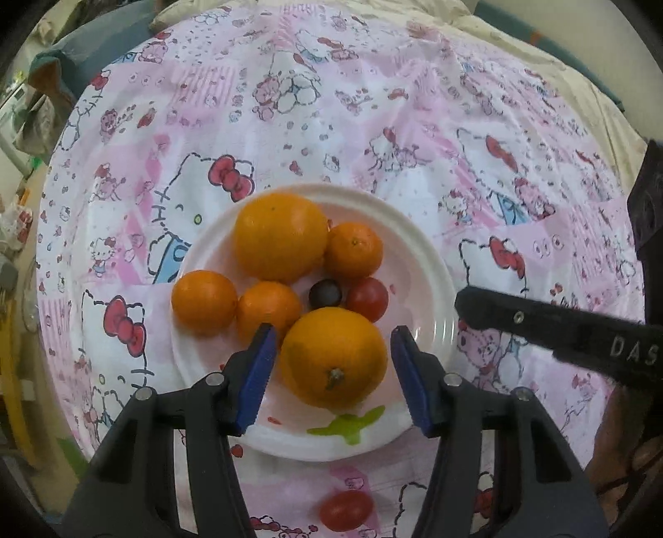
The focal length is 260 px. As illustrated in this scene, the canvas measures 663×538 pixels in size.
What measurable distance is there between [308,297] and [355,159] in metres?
0.135

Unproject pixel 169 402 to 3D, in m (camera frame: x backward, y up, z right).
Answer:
(-0.061, -0.044, -0.053)

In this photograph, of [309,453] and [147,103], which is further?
[147,103]

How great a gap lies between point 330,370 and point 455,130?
0.300 meters

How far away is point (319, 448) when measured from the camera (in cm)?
12.3

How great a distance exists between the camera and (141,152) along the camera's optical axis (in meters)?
0.195

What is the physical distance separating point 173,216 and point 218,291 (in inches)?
4.12

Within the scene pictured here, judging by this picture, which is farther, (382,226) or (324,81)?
(324,81)

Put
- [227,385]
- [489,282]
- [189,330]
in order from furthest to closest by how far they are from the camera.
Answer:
[489,282] > [189,330] > [227,385]

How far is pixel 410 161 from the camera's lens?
23.6 centimetres

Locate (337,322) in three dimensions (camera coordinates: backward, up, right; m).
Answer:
(-0.131, -0.030, 0.002)

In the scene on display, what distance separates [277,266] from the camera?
0.153m

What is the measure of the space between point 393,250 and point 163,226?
0.192 meters

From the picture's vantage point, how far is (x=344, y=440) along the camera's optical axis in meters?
0.128

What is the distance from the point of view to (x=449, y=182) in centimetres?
22.2

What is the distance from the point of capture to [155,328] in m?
0.150

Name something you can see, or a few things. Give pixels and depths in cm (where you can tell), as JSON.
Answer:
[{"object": "dark grape", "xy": [325, 293], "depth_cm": 17.5}, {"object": "white plate", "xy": [419, 265], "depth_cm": 18.6}, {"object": "loose cherry tomato", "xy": [346, 510]}]

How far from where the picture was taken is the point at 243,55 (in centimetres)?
27.6
